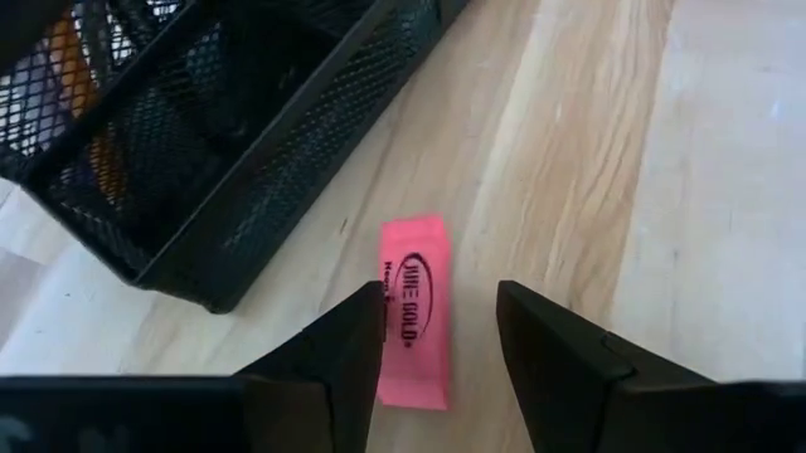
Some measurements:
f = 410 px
The planar move that aligns the end effector with the small pink eraser at (416, 308) is 0.7 cm to the left and 0.2 cm down.
